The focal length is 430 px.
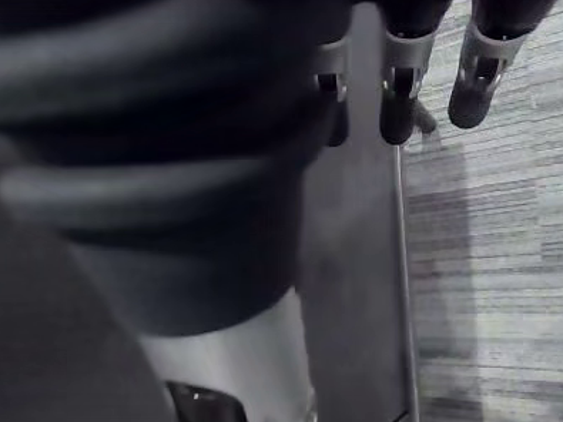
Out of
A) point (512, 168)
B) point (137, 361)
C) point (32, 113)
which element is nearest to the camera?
point (32, 113)

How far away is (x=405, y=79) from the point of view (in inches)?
5.98

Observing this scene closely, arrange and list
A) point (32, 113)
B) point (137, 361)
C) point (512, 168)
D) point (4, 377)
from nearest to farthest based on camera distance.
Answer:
point (32, 113) < point (4, 377) < point (137, 361) < point (512, 168)

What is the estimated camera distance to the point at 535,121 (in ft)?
1.715

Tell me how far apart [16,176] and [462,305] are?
0.575m

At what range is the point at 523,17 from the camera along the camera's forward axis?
93 millimetres

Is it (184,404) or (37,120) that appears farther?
(184,404)

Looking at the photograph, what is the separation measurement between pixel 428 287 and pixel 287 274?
555 millimetres

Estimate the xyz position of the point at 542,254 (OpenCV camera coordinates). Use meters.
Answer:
(0.326, 0.053, 0.500)

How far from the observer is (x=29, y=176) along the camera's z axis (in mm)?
62

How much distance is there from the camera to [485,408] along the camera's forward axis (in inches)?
20.41

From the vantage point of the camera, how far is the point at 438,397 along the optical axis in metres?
0.556

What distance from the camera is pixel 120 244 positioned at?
0.209 ft

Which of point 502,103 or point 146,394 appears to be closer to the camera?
point 146,394

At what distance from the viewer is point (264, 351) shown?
0.072 metres

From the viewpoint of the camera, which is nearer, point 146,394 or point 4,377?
point 4,377

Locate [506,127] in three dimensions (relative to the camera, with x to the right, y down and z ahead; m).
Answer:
(0.295, -0.110, 0.541)

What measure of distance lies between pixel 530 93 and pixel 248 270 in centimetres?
58.8

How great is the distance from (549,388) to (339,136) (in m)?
0.495

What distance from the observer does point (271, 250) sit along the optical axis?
67 millimetres

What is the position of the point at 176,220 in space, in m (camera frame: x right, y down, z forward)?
(-0.014, 0.001, 0.060)

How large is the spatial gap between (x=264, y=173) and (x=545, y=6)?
0.073m

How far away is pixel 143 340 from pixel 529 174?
56.3 centimetres
